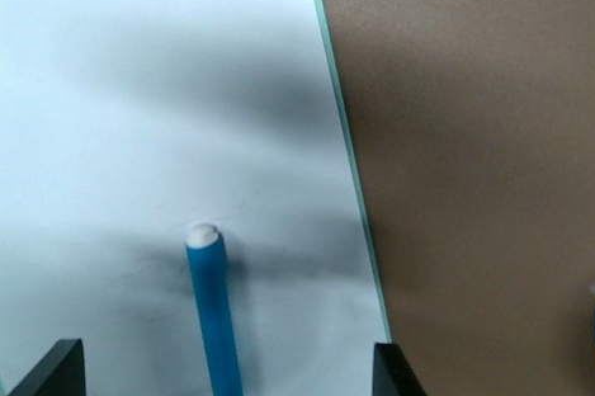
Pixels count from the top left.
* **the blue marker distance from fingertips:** 7.1 cm
